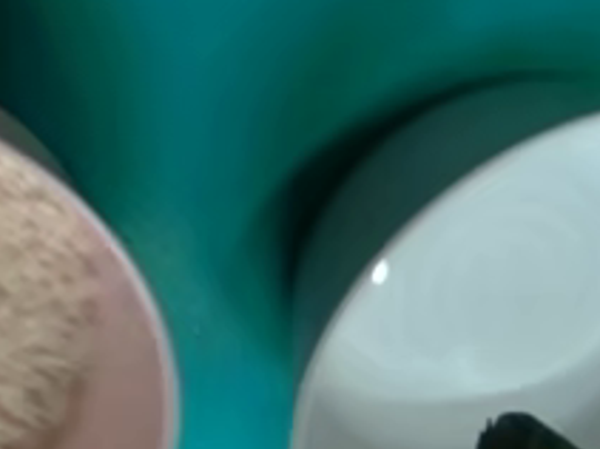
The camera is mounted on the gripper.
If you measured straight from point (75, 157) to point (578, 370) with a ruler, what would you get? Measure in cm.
13.1 cm
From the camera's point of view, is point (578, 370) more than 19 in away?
no
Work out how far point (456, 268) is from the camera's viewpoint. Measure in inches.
8.2 in
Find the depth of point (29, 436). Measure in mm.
188 mm
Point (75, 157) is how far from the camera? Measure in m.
0.180 m
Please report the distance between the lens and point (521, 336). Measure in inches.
8.8 in
